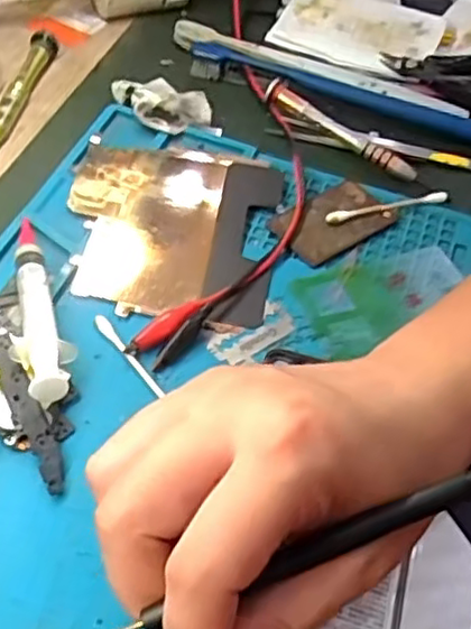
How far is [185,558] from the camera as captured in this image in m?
0.184

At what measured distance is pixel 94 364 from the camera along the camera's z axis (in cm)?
30.4

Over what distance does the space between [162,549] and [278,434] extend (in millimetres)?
48

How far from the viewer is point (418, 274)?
360 mm

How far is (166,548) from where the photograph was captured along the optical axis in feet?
0.666

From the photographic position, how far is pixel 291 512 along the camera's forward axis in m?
0.189

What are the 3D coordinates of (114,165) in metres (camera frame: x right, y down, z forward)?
(-0.062, -0.076, 0.380)

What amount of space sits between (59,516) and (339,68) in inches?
12.69

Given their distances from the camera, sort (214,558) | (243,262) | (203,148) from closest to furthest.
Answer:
(214,558) < (243,262) < (203,148)

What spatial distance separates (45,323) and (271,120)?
192 mm

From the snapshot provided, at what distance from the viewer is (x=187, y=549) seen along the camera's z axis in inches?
7.28

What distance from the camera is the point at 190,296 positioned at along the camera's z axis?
33.2cm

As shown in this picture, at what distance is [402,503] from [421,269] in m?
0.178

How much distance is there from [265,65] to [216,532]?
1.095 feet

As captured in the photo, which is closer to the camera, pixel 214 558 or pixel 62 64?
pixel 214 558

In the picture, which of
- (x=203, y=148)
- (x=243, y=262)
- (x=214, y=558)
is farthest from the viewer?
(x=203, y=148)

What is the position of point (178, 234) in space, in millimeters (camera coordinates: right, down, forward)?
(-27, -37, 349)

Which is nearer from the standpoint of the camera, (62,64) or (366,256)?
(366,256)

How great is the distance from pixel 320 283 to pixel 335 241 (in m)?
0.028

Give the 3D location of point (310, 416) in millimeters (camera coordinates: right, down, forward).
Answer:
(20, 28, 198)

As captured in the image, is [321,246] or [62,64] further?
[62,64]

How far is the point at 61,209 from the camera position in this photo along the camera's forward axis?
35.4 centimetres

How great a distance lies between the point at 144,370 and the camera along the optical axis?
30.3 cm
